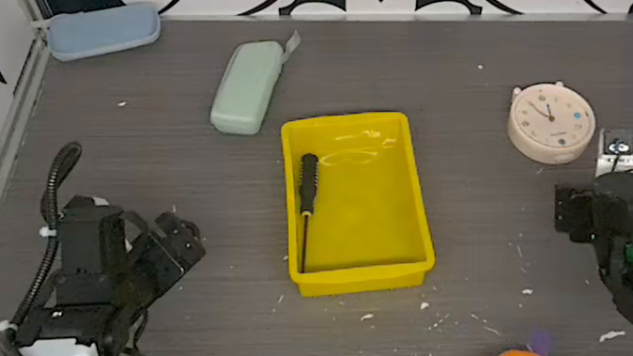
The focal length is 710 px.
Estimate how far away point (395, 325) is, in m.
0.900
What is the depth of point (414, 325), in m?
0.901
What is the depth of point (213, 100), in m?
1.091
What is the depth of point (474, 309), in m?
0.910
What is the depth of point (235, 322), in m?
0.906
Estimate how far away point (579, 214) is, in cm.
85.2
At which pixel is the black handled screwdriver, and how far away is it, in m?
(310, 161), 1.026 m
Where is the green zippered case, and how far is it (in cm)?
(244, 96), 108.5 cm
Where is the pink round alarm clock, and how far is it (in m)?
(548, 121), 1.070 m
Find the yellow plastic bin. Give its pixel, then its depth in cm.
(355, 203), 101.6 cm
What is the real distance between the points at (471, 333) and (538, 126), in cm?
32.8
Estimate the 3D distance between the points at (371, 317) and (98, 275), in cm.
37.1
